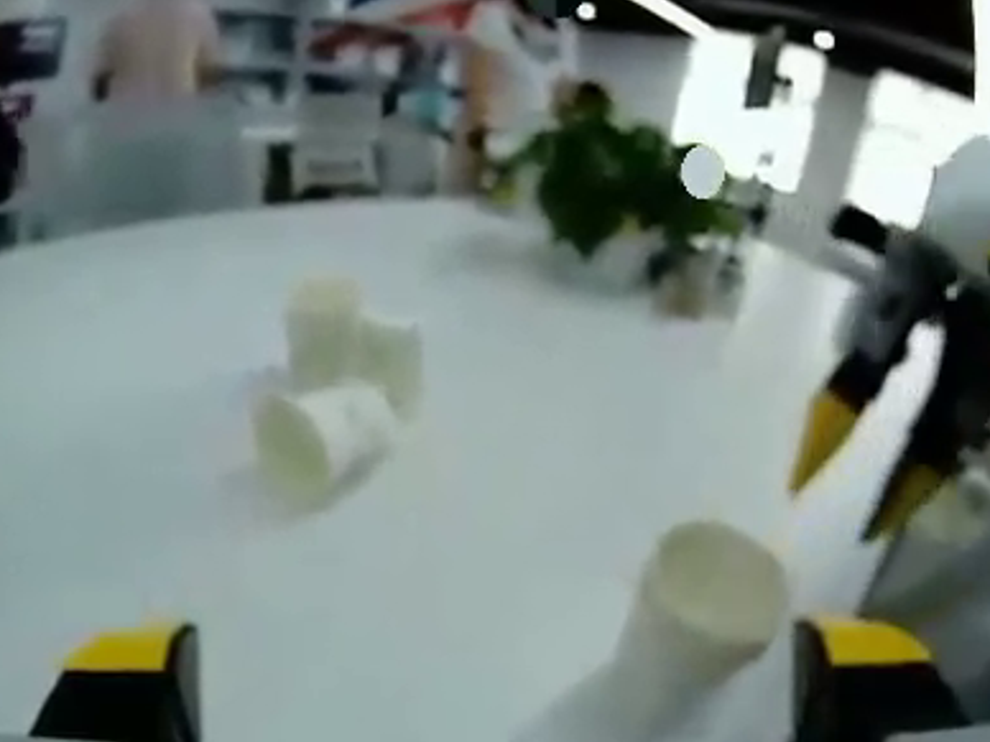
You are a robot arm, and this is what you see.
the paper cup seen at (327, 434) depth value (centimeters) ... 33.8
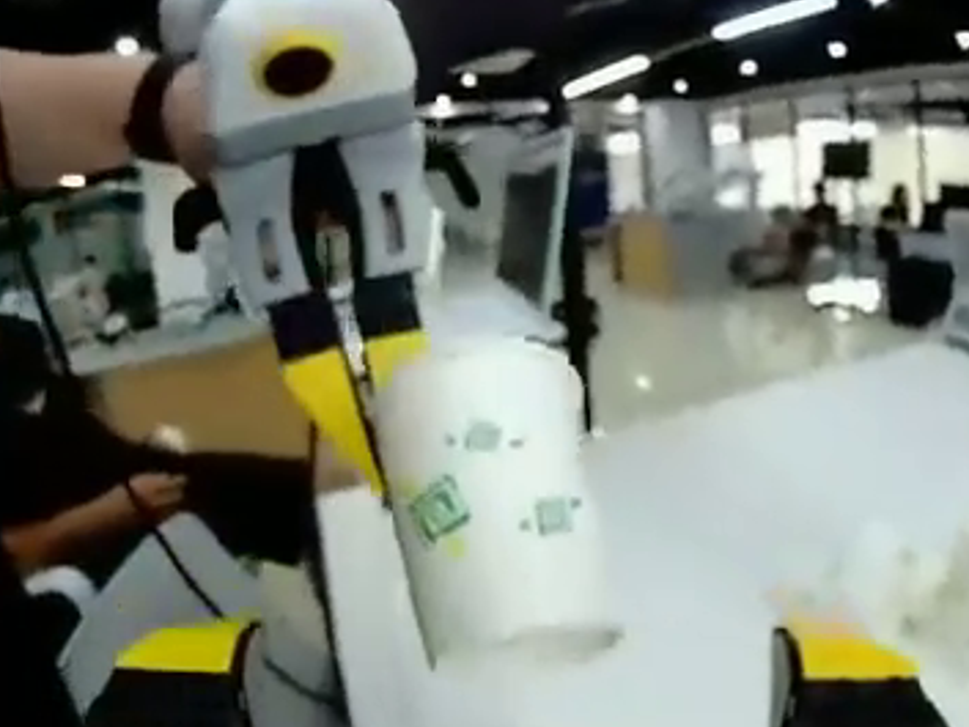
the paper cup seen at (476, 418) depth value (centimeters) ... 15.2
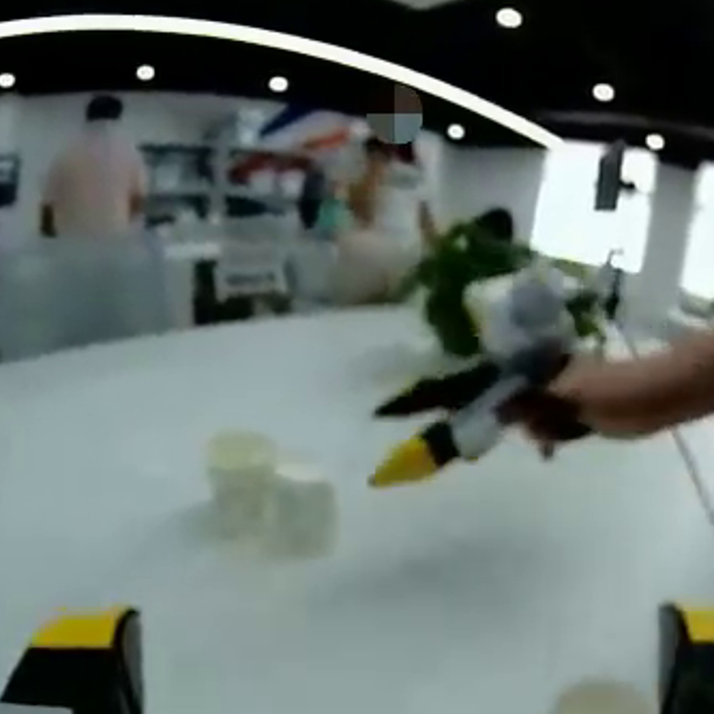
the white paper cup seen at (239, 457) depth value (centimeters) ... 41.2
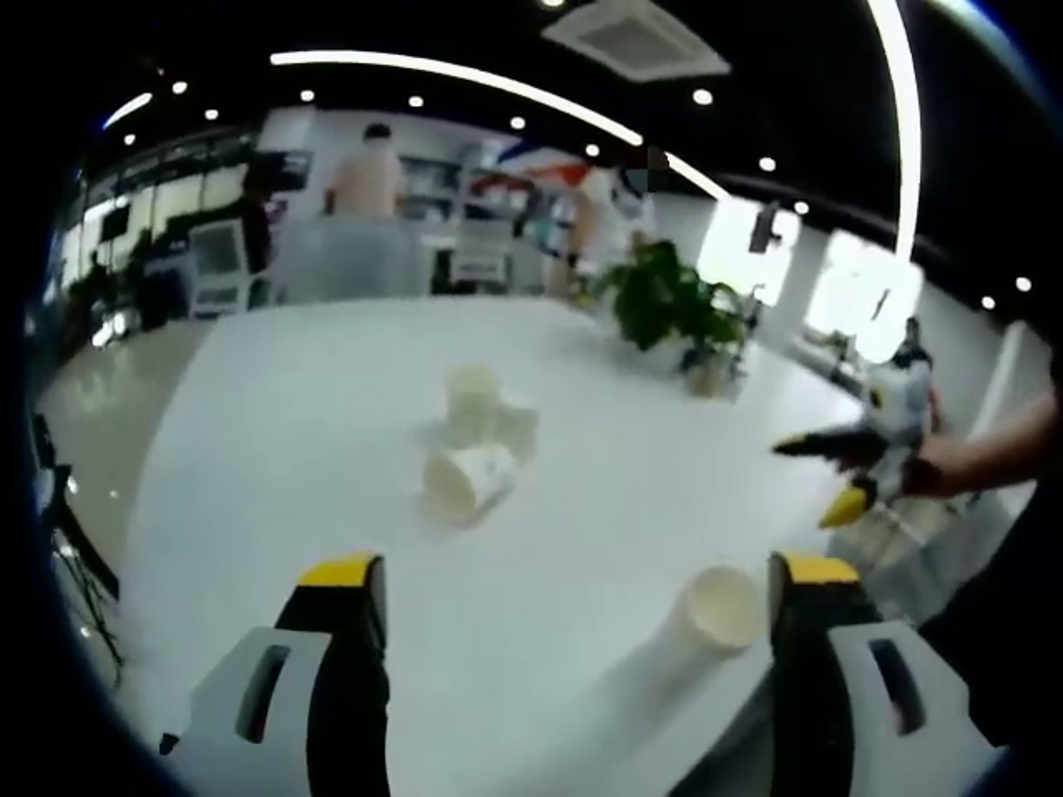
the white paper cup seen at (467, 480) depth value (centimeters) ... 32.1
